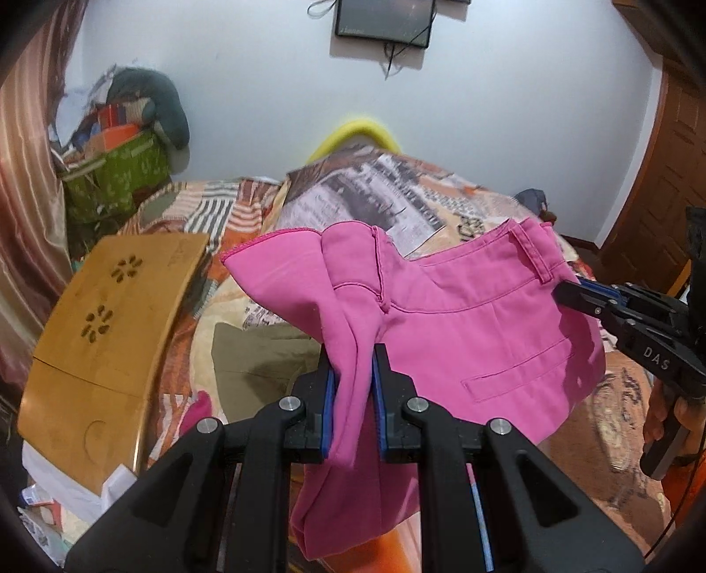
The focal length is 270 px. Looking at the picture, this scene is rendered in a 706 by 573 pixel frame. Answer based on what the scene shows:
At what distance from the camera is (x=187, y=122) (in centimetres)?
95.8

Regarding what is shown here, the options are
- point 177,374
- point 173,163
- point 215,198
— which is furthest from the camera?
point 173,163

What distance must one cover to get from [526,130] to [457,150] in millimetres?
461

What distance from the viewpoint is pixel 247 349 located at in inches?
10.93

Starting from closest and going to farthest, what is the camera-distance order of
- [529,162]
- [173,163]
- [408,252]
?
[408,252]
[173,163]
[529,162]

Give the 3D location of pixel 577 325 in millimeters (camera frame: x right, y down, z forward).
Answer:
(167, 31, 150)

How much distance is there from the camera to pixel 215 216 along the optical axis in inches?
24.36

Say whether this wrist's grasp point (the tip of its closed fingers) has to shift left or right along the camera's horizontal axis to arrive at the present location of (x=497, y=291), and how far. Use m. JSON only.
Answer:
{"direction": "right", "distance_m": 0.102}

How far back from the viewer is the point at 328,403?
8.0 centimetres

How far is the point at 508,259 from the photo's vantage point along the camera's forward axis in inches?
7.32

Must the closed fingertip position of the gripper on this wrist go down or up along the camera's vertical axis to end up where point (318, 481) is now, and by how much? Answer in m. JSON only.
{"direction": "down", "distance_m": 0.039}

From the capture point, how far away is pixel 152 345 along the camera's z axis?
0.304 m

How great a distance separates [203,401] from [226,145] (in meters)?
1.297

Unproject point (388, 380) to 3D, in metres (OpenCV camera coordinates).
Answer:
(0.012, 0.034, 0.092)

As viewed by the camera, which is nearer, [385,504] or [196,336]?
[385,504]

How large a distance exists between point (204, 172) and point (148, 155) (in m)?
0.356

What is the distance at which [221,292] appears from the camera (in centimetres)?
41.2

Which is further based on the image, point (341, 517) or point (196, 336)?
point (196, 336)

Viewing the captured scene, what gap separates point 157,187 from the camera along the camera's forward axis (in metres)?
1.016

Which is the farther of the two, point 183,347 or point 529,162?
point 529,162

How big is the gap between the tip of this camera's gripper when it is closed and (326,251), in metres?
0.054

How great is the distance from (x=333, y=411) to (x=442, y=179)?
0.578 meters

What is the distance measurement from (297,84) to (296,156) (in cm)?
37.3

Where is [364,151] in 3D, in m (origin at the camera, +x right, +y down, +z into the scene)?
(0.023, -0.304, 0.571)

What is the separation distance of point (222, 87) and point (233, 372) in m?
1.298

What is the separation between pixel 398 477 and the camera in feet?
0.295

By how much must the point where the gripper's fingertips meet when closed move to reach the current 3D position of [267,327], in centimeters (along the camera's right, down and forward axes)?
(-11.1, 2.1, 20.1)
